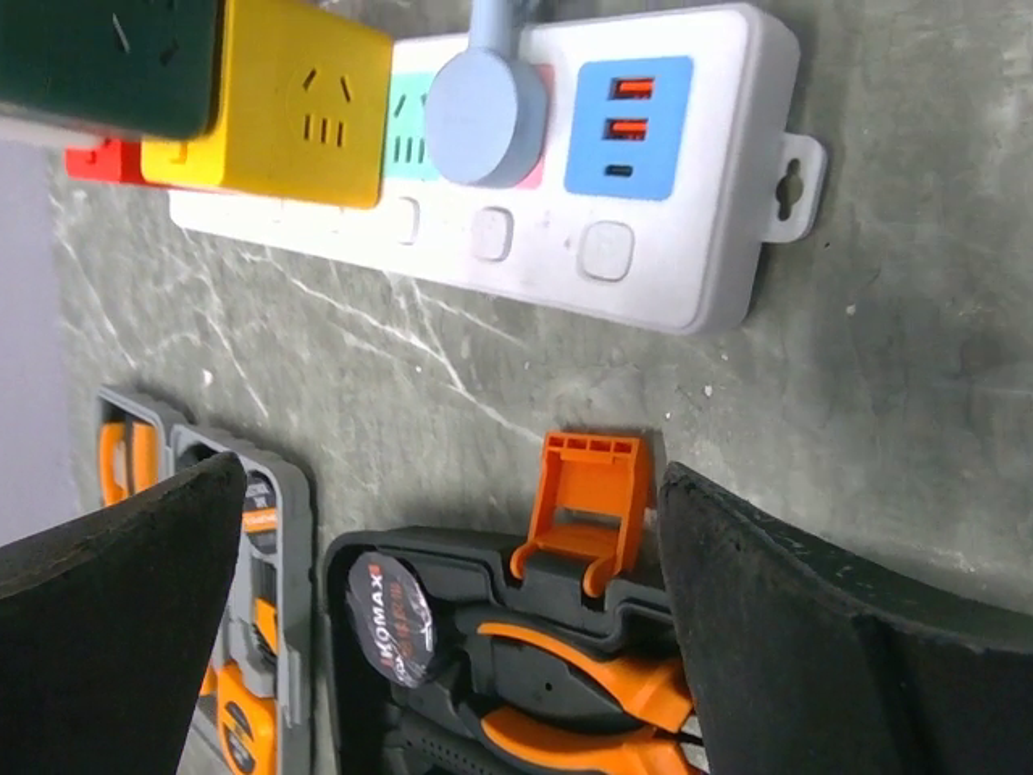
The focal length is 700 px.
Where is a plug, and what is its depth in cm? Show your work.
Pixel: (488, 92)
Opposite edges: (430, 93), (546, 93)
Apparent span = 546 - 430 = 116 px
Real span: about 3.4 cm
Distance from the camera = focal length * real span / apparent span = 700 * 3.4 / 116 = 20.5 cm
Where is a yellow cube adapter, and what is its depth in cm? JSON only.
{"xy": [292, 144], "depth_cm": 21.8}
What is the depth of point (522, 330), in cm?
25.0
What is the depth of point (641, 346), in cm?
21.8
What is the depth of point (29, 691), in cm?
7.7
